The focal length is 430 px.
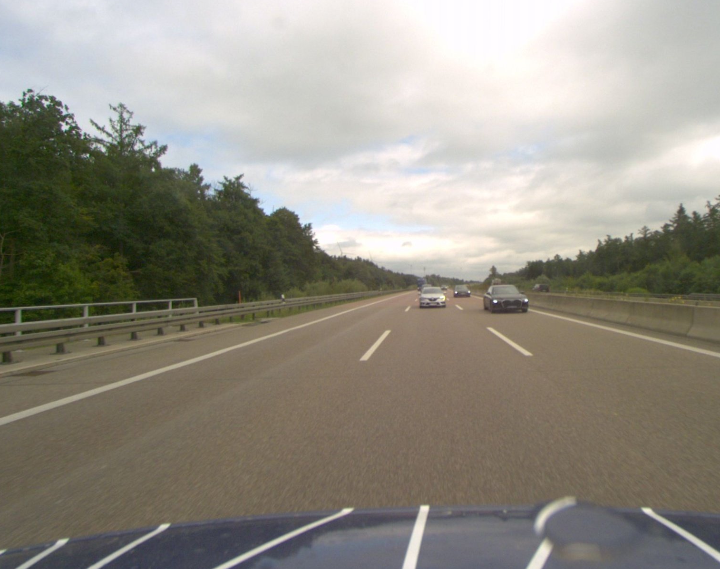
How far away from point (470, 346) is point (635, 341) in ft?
14.6

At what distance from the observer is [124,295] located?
163 feet

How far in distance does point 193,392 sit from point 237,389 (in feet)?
2.20

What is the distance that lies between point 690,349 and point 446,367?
19.8 ft

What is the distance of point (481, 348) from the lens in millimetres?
10779

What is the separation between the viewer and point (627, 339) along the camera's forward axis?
35.9 feet

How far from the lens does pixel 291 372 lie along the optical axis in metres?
9.02

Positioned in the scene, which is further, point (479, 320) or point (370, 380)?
point (479, 320)

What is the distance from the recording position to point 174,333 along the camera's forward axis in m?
17.3

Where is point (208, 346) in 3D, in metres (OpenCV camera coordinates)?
(-4.43, 1.91, 14.02)

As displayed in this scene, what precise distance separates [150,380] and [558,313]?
58.5 feet

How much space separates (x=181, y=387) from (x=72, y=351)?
6.87 metres

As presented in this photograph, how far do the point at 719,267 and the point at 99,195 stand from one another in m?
89.8

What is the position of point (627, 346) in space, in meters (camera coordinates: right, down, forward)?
(6.72, 1.56, 9.88)

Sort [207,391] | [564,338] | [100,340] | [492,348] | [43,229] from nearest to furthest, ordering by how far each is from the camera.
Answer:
[207,391] < [492,348] < [564,338] < [100,340] < [43,229]

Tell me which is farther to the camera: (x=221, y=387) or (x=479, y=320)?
(x=479, y=320)

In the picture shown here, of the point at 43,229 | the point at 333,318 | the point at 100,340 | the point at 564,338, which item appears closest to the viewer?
the point at 564,338

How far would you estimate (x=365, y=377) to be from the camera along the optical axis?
813 cm

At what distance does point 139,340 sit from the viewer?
15329 millimetres

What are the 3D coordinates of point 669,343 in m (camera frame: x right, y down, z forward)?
(7.96, 1.53, 9.98)

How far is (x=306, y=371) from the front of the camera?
9047 mm

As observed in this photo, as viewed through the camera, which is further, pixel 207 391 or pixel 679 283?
pixel 679 283

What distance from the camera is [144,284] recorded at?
180ft
